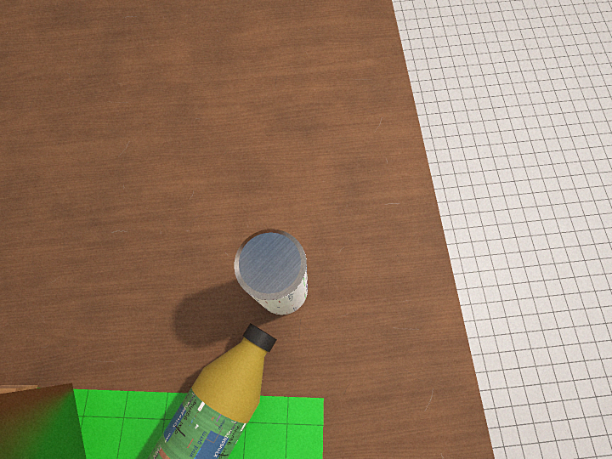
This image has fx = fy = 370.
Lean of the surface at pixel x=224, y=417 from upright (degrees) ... 65 deg
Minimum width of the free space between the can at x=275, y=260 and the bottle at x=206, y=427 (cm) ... 1.9cm
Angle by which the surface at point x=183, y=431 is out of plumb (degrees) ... 67 deg
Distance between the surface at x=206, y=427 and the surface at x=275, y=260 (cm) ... 15.5cm
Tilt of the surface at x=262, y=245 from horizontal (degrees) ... 0 deg
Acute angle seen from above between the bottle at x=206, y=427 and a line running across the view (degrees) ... 60 deg
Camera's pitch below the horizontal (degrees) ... 72 deg
